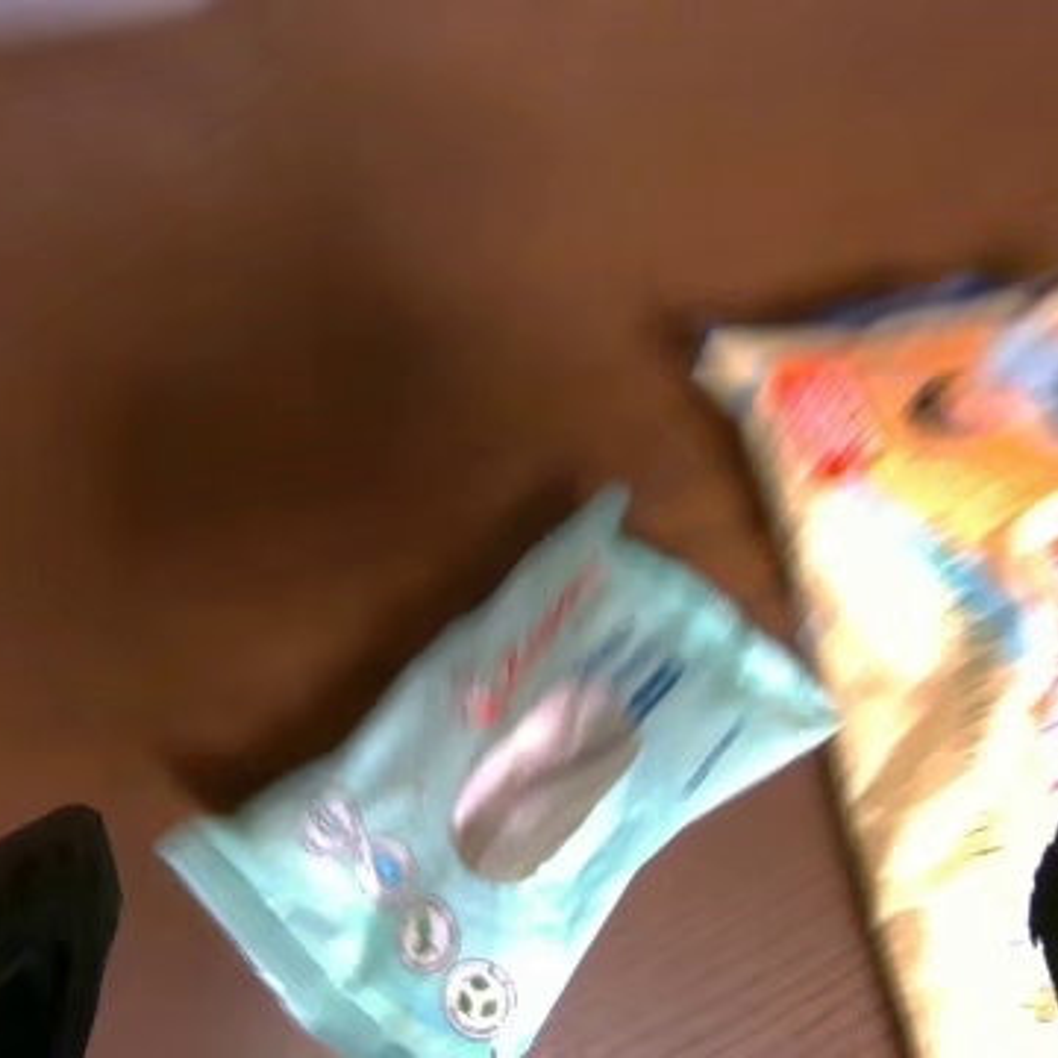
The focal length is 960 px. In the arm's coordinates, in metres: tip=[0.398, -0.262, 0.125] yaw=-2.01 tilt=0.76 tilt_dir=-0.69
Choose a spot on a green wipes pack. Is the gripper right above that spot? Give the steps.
Green wipes pack: pixel (409, 880)
Where the gripper would land: (459, 834)
Offset right in the image: about -0.008 m
Offset up in the image: about -0.008 m
Image right, in the arm's axes = (cos(yaw), sin(yaw)) = (cos(-2.01), sin(-2.01)) = (-0.425, -0.905)
Image up, in the arm's axes = (-sin(yaw), cos(yaw)) = (0.905, -0.425)
Move = offset right * image right + offset up * image up = -0.008 * (-0.425, -0.905) + (-0.008) * (0.905, -0.425) = (-0.004, 0.011) m
Target = tip + move = (0.398, -0.262) + (-0.004, 0.011) = (0.394, -0.251) m
Length of the move = sqrt((-0.004)^2 + 0.011^2) = 0.012 m
Lined up (within 0.02 m)? 0.012 < 0.02, so yes
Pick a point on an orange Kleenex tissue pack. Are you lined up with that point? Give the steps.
Orange Kleenex tissue pack: pixel (1006, 474)
Where the gripper would land: (459, 834)
Offset right in the image: about 0.106 m
Offset up in the image: about 0.071 m
Image right, in the arm's axes = (cos(yaw), sin(yaw)) = (cos(-2.01), sin(-2.01)) = (-0.425, -0.905)
Image up, in the arm's axes = (-sin(yaw), cos(yaw)) = (0.905, -0.425)
Move = offset right * image right + offset up * image up = 0.106 * (-0.425, -0.905) + 0.071 * (0.905, -0.425) = (0.019, -0.126) m
Target = tip + move = (0.398, -0.262) + (0.019, -0.126) = (0.417, -0.388) m
Length of the move = sqrt(0.019^2 + (-0.126)^2) = 0.127 m
Lined up (within 0.02 m)? 0.127 >= 0.02, so no
